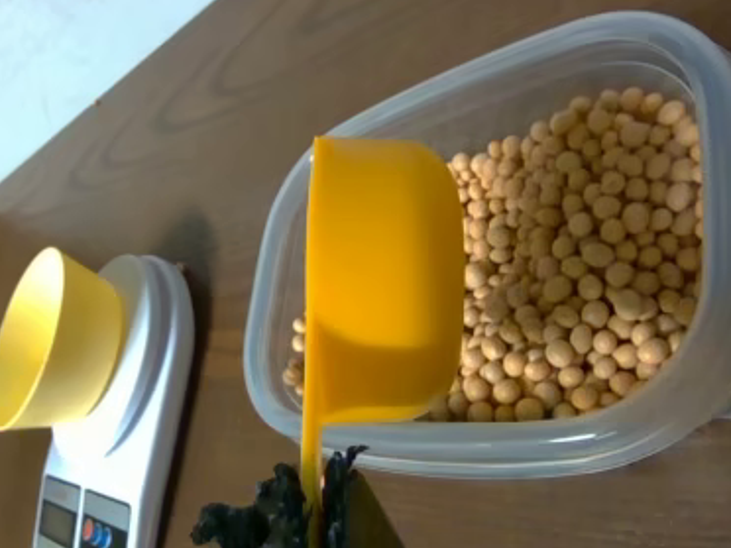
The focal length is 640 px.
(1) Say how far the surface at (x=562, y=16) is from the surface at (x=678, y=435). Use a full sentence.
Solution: The vector from the surface at (x=562, y=16) to the surface at (x=678, y=435) has a length of 203 millimeters.
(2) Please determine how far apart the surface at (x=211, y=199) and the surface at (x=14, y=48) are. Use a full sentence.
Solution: The estimated distance from the surface at (x=14, y=48) to the surface at (x=211, y=199) is 386 millimeters.
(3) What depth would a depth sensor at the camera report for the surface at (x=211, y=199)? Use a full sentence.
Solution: The distance from the camera to the surface at (x=211, y=199) is 445 millimeters.
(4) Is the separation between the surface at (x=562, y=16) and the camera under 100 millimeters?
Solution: No
